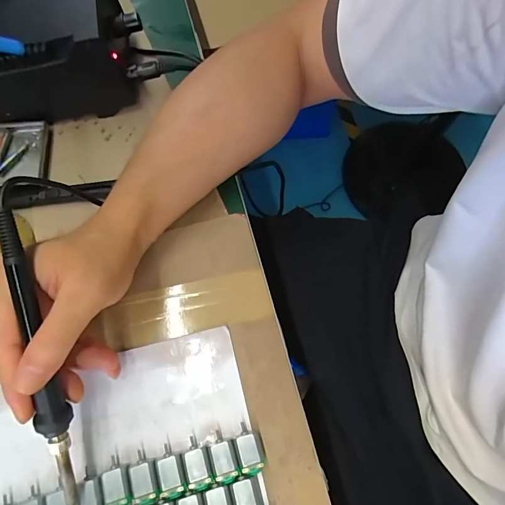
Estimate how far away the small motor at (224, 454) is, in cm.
26.4
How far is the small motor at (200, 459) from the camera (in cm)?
26.3
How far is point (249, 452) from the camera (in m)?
0.258
